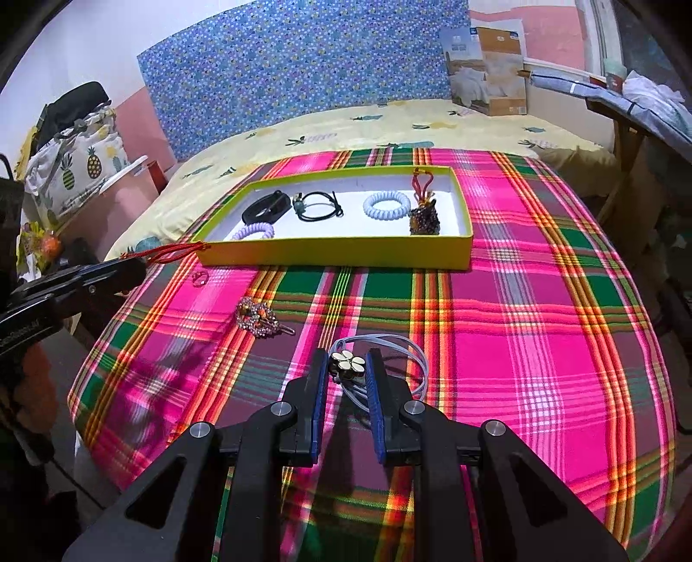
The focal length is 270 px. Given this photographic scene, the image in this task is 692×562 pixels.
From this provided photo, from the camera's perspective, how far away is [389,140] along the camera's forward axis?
2.424 feet

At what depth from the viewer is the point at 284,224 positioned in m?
0.30

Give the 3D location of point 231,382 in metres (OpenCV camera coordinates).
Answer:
(-0.079, 0.064, 0.166)

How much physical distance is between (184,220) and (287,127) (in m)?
0.85

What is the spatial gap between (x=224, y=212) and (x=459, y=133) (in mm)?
821

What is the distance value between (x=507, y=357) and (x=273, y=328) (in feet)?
0.55

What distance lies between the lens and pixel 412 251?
0.20 meters

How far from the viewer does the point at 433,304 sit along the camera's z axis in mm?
185

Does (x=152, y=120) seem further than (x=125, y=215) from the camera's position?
Yes

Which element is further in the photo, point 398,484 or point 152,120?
point 152,120

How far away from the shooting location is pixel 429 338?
167mm

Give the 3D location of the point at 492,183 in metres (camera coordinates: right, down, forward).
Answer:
(0.202, -0.145, 0.301)

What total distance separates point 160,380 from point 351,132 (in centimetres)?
99.0

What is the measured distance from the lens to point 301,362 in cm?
17.1

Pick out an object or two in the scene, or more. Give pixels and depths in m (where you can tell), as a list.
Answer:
- jewelled hair clip (257, 318): 0.201 m
- grey hair tie (348, 363)
- plaid cloth (541, 324): 0.153 m

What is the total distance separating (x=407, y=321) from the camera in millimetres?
180

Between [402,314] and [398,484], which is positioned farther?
[402,314]

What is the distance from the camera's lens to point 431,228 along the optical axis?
0.751ft
